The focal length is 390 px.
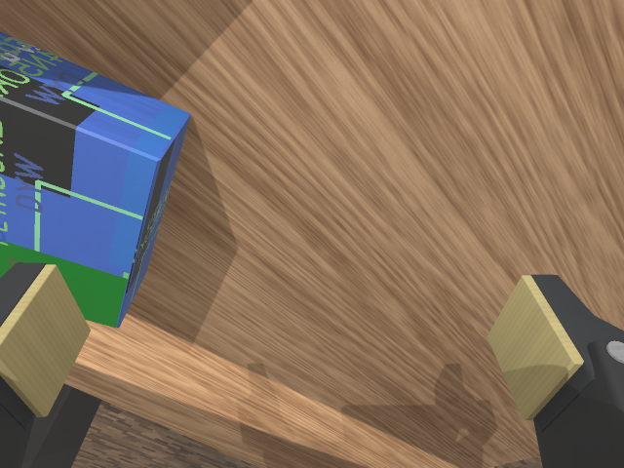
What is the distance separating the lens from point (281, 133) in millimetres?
149

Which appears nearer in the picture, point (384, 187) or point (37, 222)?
point (37, 222)

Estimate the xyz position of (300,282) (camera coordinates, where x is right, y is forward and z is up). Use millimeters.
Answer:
(-6, 202, -25)

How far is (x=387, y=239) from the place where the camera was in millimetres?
182

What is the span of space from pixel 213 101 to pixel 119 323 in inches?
4.12

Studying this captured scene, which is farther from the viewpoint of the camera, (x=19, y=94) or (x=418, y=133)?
(x=418, y=133)

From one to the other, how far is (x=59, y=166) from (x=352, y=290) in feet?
0.46

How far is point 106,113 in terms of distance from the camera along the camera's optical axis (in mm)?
122

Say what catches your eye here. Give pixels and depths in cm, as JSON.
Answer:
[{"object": "box", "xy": [82, 175], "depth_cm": 12.1}]

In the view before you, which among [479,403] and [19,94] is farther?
[479,403]

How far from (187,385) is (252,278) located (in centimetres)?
12.5

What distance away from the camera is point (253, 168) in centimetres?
15.9

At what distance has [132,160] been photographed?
0.385 feet

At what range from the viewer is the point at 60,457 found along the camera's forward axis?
1.01 meters

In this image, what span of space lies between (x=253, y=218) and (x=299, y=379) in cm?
14.0

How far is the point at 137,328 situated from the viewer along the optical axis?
0.23 m

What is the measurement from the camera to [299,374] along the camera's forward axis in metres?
0.26

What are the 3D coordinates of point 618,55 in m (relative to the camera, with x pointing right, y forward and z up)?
(0.102, 0.128, 0.059)
